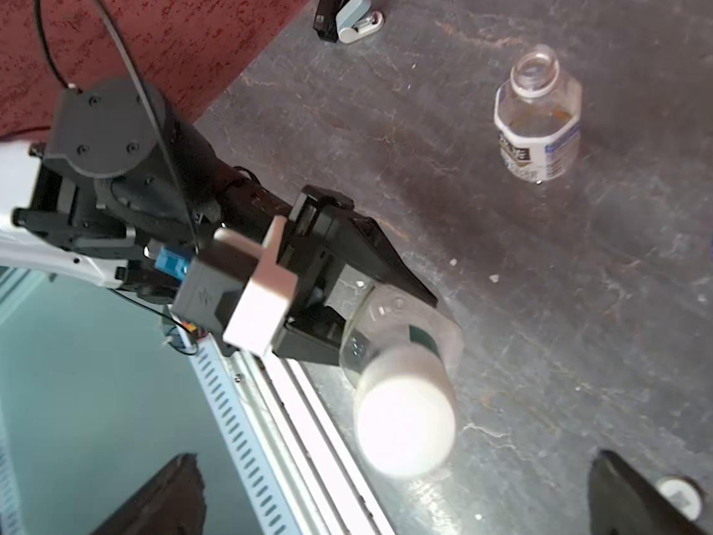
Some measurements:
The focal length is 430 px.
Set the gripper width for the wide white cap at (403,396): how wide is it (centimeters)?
3.7 cm
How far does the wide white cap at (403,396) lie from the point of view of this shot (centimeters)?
15.4 cm
